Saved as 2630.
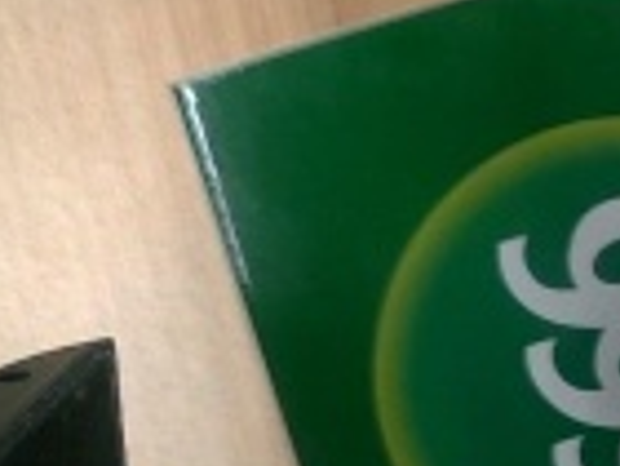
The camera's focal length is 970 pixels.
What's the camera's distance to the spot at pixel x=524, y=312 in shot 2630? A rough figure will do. Roughly 10 cm.
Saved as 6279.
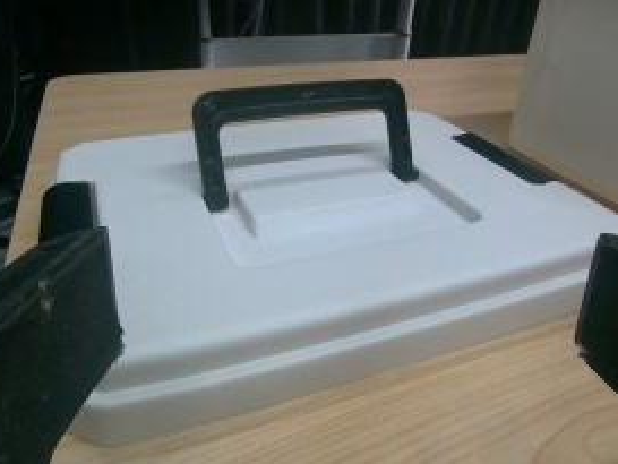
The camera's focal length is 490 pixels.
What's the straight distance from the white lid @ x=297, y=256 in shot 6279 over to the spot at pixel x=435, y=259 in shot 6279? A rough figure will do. Around 5 cm, point to point.
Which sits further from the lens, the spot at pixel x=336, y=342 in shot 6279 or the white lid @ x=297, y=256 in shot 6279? The white lid @ x=297, y=256 in shot 6279 is more distant.
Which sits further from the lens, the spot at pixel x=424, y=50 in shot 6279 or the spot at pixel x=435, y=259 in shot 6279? The farther one is the spot at pixel x=424, y=50 in shot 6279.
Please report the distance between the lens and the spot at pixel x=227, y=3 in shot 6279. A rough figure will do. Maybe 181 cm.
